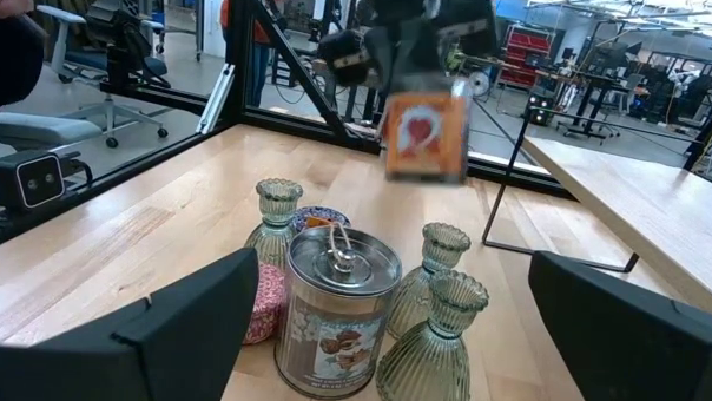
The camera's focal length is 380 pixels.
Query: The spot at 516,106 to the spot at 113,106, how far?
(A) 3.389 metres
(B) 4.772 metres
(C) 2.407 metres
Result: A
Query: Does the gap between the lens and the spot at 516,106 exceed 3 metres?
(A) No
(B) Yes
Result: B
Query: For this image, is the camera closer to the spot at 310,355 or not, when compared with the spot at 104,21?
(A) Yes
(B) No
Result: A
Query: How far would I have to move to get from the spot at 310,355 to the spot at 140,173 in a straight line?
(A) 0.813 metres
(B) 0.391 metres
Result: B
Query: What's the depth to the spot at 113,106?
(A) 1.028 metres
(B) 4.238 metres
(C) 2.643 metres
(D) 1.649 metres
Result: C
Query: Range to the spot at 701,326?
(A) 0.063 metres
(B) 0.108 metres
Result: A
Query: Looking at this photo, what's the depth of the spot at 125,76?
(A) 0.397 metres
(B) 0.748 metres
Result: B
